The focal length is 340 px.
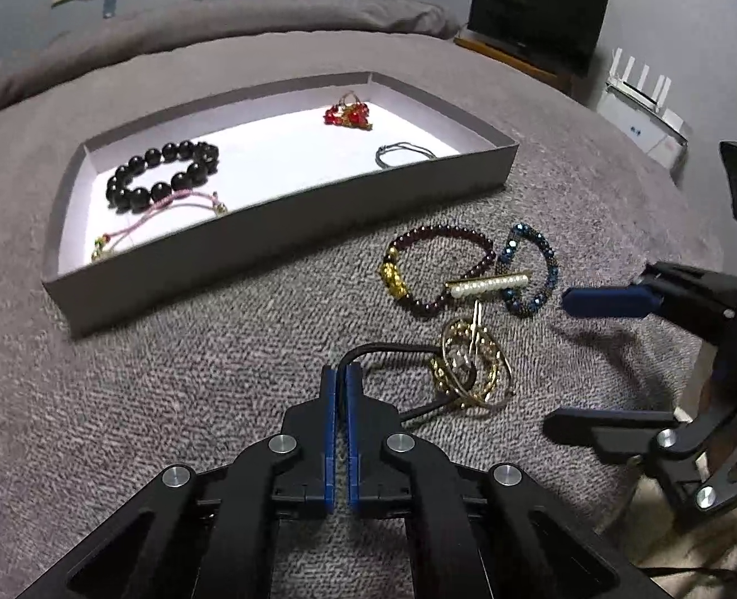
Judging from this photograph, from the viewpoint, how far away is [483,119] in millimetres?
335

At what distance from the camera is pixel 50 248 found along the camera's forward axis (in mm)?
112

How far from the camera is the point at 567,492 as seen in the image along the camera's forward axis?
12.4 centimetres

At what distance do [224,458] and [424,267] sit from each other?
125 mm

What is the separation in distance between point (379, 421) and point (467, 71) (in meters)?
0.662

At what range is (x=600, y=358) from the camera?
17.2cm

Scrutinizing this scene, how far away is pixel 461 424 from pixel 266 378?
0.084 meters

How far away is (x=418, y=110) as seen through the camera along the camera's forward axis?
0.913 feet

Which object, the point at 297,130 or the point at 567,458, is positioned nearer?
the point at 567,458

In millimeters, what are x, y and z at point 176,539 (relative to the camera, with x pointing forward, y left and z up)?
(47, 36, -48)

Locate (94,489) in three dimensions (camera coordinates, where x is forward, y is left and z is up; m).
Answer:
(0.082, 0.100, -0.073)

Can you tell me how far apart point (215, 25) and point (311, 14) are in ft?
0.796

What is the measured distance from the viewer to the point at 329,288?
152mm

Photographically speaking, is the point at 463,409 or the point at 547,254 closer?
the point at 463,409

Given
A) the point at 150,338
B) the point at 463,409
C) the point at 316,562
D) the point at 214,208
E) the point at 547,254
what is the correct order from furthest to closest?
the point at 547,254 → the point at 214,208 → the point at 463,409 → the point at 150,338 → the point at 316,562

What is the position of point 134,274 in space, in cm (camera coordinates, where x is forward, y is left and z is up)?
(11.6, 9.4, 1.0)

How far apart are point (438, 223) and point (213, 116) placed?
215 mm

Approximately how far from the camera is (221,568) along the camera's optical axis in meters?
0.042

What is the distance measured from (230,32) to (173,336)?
81.2 centimetres

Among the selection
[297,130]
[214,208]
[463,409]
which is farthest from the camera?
[297,130]

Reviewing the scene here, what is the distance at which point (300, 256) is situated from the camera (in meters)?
0.159

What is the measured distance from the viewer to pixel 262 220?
137mm

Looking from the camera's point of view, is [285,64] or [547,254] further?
[285,64]
